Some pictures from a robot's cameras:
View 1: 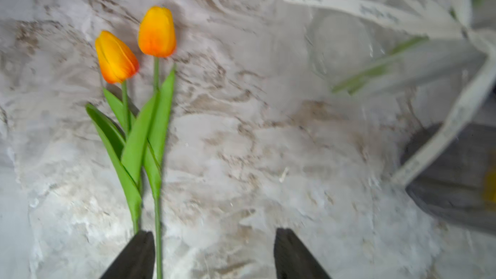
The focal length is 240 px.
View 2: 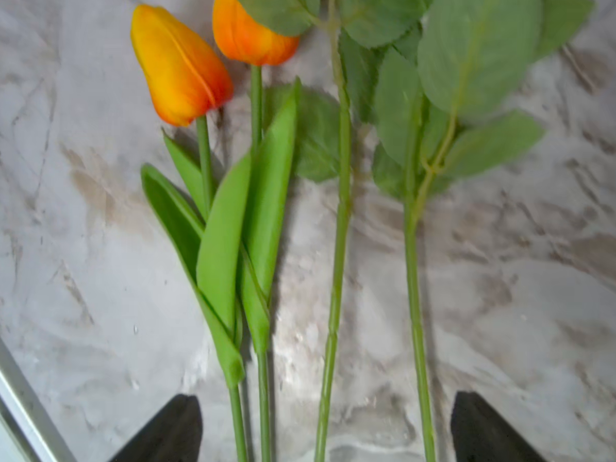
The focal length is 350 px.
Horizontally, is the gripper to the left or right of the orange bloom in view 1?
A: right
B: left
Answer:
A
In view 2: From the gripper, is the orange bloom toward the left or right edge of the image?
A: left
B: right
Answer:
A
